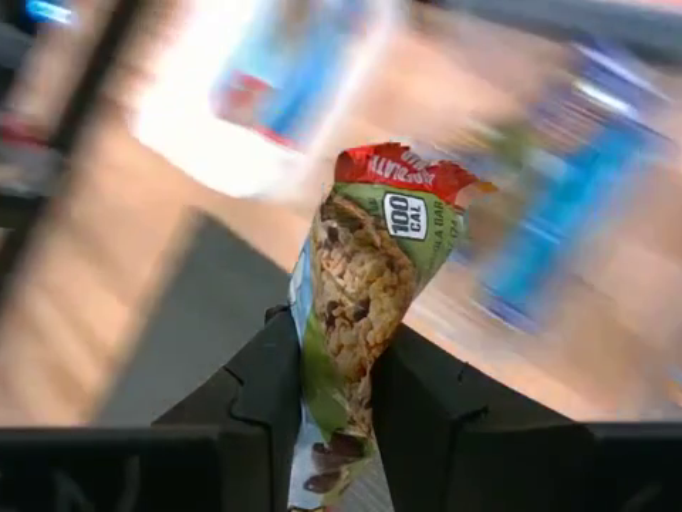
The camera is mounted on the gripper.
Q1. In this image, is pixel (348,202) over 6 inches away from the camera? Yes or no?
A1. No

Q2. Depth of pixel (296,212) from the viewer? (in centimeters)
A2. 36.7

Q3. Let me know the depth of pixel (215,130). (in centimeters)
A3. 36.8

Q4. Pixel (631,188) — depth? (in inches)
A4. 10.6

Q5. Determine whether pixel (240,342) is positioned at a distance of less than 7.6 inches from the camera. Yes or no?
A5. No

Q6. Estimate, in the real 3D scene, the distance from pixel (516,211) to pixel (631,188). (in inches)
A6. 2.4

